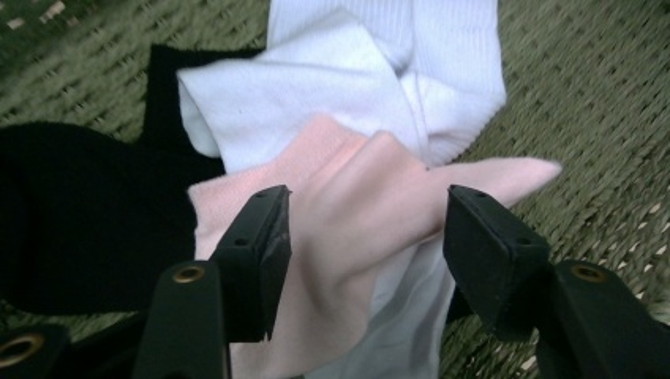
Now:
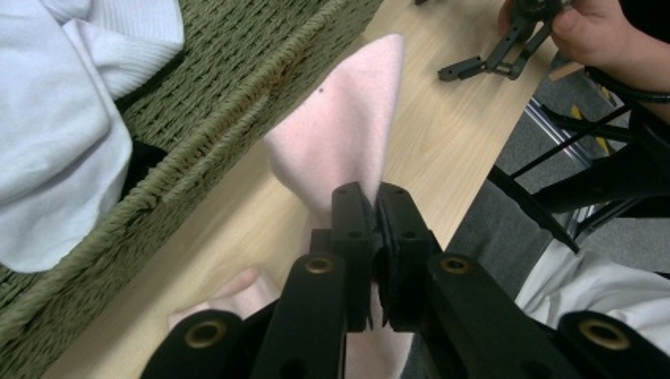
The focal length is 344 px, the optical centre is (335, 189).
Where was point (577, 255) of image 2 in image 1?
out of view
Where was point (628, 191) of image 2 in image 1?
out of view
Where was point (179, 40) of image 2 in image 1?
[500, 88]
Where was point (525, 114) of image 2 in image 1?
out of view
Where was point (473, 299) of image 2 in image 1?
on the gripper
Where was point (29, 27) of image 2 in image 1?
[369, 86]
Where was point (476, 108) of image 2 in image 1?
out of view
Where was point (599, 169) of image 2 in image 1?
out of view
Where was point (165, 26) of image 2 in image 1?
[483, 69]
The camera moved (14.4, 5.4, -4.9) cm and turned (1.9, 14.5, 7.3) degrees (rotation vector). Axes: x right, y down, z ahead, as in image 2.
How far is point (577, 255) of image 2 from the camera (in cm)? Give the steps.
Match in image 1: out of view, so can't triangulate
Depth by eye ≈ 46.6 cm
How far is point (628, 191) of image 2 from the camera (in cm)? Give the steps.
Match in image 1: out of view, so can't triangulate
Depth by eye ≈ 48.4 cm
